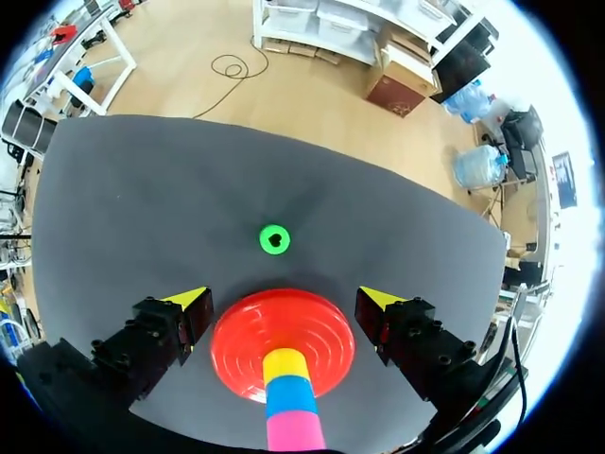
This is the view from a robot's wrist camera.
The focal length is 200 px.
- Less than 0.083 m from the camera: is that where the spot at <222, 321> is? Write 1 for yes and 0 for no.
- 0
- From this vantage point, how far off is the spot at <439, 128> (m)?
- 1.120 m.
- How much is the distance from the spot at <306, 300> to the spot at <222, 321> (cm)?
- 9.5 cm.
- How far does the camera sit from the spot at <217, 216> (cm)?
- 21.2 cm.
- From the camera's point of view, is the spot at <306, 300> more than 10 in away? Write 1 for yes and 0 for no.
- 0
